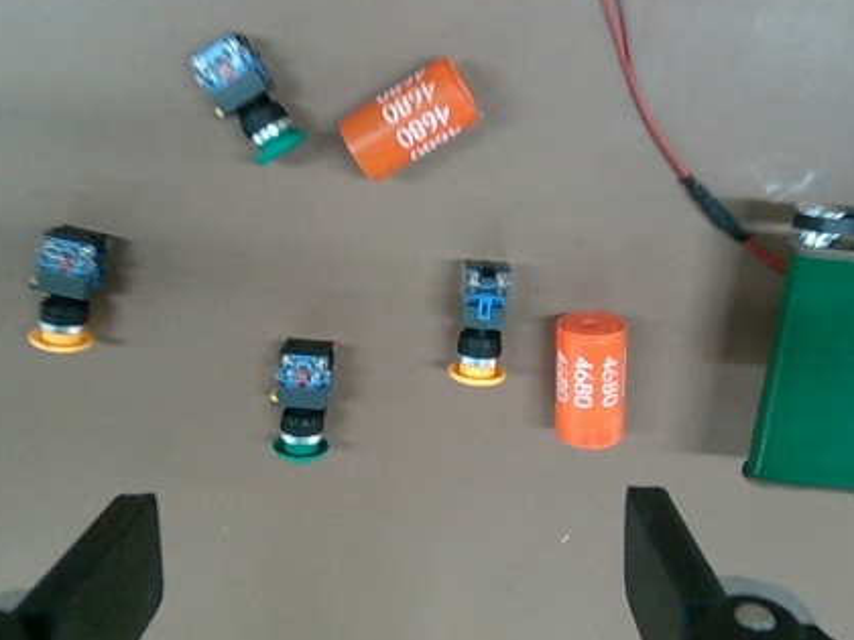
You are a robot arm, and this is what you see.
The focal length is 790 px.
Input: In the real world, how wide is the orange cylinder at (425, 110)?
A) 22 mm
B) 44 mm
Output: B
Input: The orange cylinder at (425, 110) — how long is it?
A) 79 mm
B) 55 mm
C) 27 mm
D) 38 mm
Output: A
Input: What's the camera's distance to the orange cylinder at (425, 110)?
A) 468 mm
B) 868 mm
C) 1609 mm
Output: A
